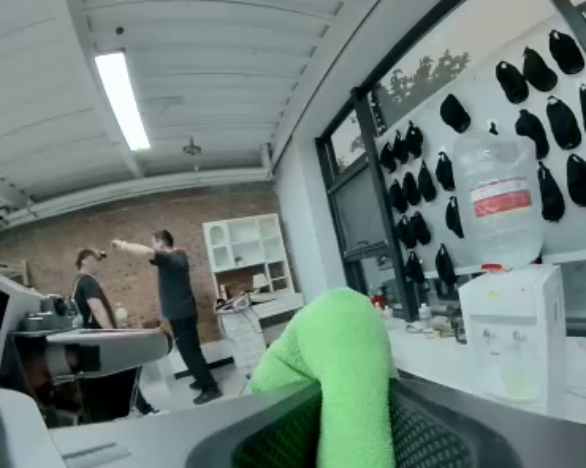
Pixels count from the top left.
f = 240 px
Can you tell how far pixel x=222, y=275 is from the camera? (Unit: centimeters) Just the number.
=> 319.9
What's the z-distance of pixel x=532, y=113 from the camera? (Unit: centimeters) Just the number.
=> 73.8
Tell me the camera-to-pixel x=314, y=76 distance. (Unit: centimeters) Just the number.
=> 205.7
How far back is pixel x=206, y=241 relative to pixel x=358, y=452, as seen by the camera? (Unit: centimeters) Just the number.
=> 304.9
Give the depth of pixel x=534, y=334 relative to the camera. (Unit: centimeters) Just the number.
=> 41.0
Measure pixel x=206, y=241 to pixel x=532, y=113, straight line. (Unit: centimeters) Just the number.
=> 332.8
